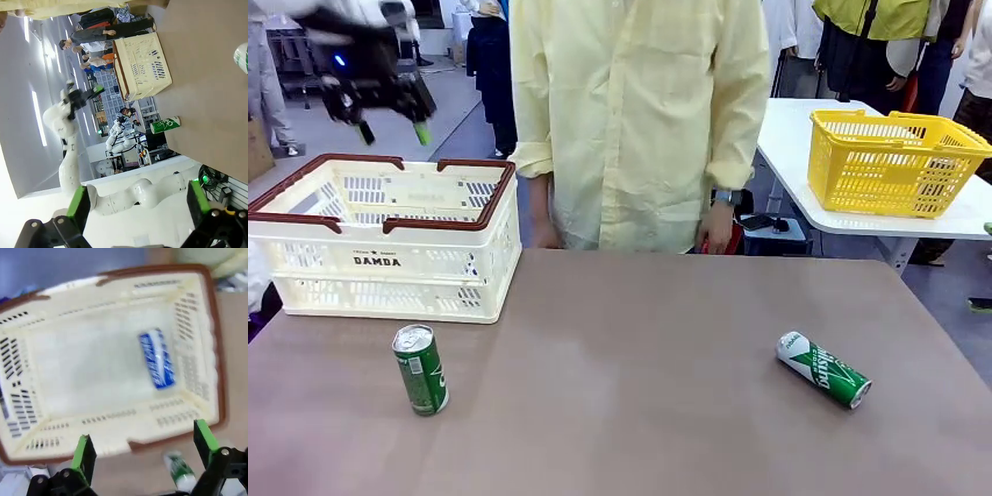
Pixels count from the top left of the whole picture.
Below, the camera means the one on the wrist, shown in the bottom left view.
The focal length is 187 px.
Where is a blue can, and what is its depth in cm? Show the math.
Location: (157, 360)
Edge pixels: (149, 331), (167, 387)
Apparent size = sqrt((167 - 149)**2 + (387 - 331)**2) = 59 px
True size ~ 13.7 cm
Distance from the camera = focal length * true size / apparent size = 187 * 13.7 / 59 = 43.4 cm
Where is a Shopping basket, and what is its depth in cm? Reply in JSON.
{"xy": [218, 351], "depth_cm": 24.2}
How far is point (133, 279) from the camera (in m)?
0.211
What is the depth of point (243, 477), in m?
0.085
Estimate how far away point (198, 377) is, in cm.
32.3
